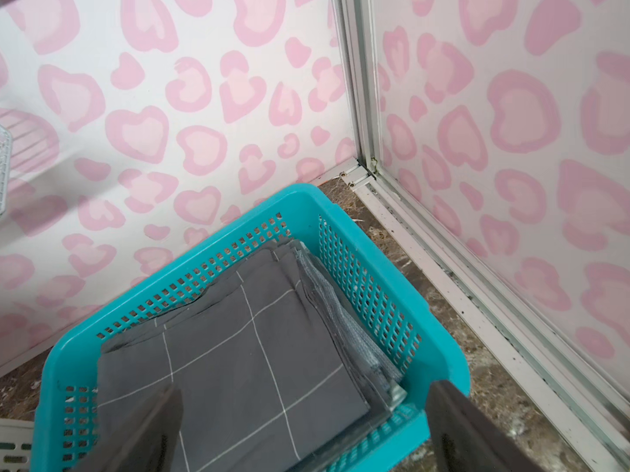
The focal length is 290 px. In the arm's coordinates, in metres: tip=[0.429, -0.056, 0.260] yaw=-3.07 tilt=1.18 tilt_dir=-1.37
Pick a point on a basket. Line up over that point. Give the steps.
Basket: pixel (442, 346)
Where the gripper would land: (362, 450)
Gap right in the image ≈ 0.066 m
Gap up in the image ≈ 0.057 m
Image right, in the arm's axes = (cos(yaw), sin(yaw)) = (cos(-3.07), sin(-3.07)) = (-0.997, -0.072)
Image up, in the arm's axes = (-sin(yaw), cos(yaw)) = (0.072, -0.997)
Move = gap right × image right + gap up × image up = 0.066 × (-0.997, -0.072) + 0.057 × (0.072, -0.997) = (-0.062, -0.062) m
Target = tip + move = (0.429, -0.056) + (-0.062, -0.062) = (0.367, -0.118) m
Distance to move = √((-0.062)² + (-0.062)²) = 0.088 m
Lined up before moving (within 0.02 m)? 0.088 ≥ 0.02, so no
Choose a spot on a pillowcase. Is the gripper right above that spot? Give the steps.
Pillowcase: pixel (242, 364)
Where the gripper would land: (362, 450)
Gap right in the image ≈ -0.106 m
Gap up in the image ≈ 0.065 m
Image right, in the arm's axes = (cos(yaw), sin(yaw)) = (cos(-3.07), sin(-3.07)) = (-0.997, -0.072)
Image up, in the arm's axes = (-sin(yaw), cos(yaw)) = (0.072, -0.997)
Move = gap right × image right + gap up × image up = -0.106 × (-0.997, -0.072) + 0.065 × (0.072, -0.997) = (0.110, -0.057) m
Target = tip + move = (0.429, -0.056) + (0.110, -0.057) = (0.539, -0.113) m
Distance to move = √(0.110² + (-0.057)²) = 0.124 m
Lined up (within 0.02 m)? 0.124 ≥ 0.02, so no
